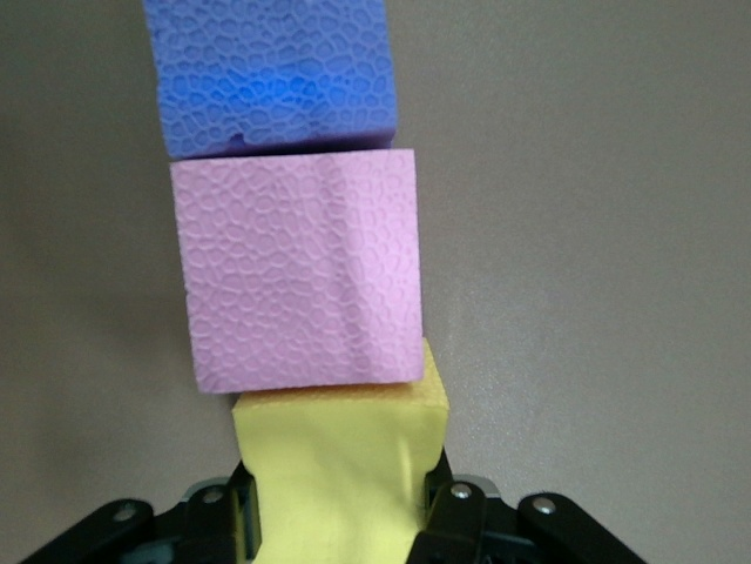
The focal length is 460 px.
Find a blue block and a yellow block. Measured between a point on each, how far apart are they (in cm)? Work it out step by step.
Blue block: pixel (262, 76), depth ≈ 10.6 cm
Yellow block: pixel (340, 457), depth ≈ 12.2 cm
Gap across the image ≈ 9.7 cm
Depth gap = 12.2 - 10.6 = 1.6 cm
Total distance = √(gap across the image² + depth gap²) = √(9.7² + 1.6²) = 9.8 cm
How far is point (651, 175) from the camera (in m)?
0.17
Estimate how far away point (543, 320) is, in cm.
18.1
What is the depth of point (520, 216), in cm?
17.5
